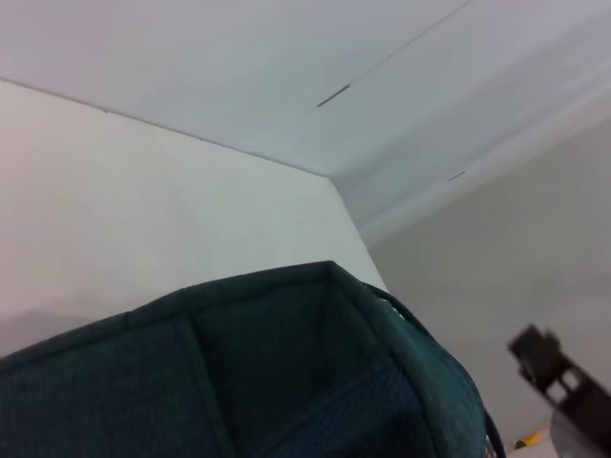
Point column 116, row 301 sits 39.5 cm from the camera.
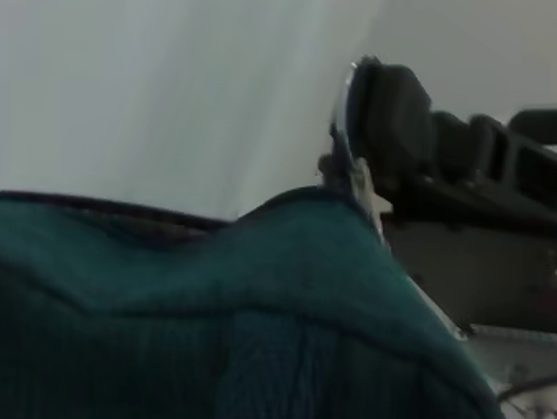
Point column 493, row 4 sits 144.2 cm from the camera.
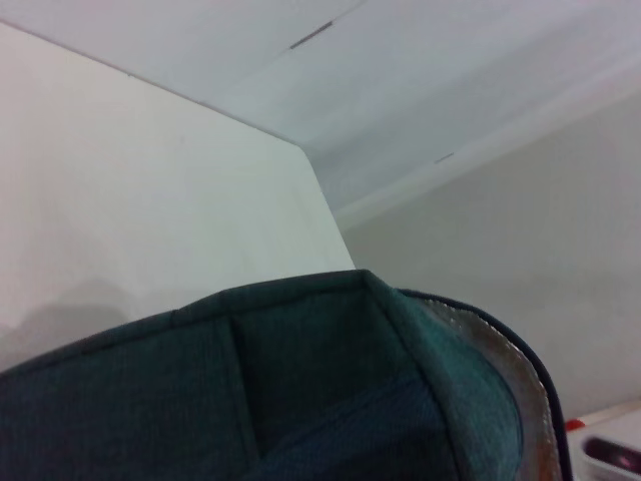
Point column 74, row 173 sits 37.2 cm from the camera.
